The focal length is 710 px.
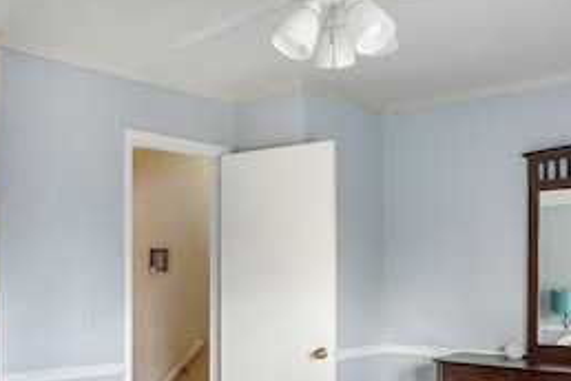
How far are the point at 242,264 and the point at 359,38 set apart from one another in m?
2.21

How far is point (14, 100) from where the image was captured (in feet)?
10.5

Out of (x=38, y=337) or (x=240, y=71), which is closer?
(x=38, y=337)

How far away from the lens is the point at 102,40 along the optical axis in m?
3.32

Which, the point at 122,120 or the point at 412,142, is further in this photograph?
the point at 412,142

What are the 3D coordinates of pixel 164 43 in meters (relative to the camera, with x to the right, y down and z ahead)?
(-0.58, -0.69, 3.40)

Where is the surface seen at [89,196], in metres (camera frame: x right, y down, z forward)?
(-1.00, 0.03, 3.52)

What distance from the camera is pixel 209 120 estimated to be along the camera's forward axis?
4326 millimetres

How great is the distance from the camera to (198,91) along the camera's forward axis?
4.23 m

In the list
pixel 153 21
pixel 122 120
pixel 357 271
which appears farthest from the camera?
pixel 357 271

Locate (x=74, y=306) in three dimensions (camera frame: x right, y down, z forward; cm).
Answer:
(-105, 58, 338)

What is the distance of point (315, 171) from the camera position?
393cm

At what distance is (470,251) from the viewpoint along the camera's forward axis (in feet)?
14.8

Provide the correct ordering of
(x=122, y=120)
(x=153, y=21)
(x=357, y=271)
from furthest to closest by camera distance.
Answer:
(x=357, y=271)
(x=122, y=120)
(x=153, y=21)

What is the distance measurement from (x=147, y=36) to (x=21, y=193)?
933 millimetres

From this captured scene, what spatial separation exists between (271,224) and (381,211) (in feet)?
3.49

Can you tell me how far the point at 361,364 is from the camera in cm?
450

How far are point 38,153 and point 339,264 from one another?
76.0 inches

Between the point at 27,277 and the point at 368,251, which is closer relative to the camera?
the point at 27,277

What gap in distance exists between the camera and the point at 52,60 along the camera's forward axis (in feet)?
11.2

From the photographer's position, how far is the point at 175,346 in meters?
5.29

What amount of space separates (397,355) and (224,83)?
2.05 meters

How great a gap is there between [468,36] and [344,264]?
1482 mm
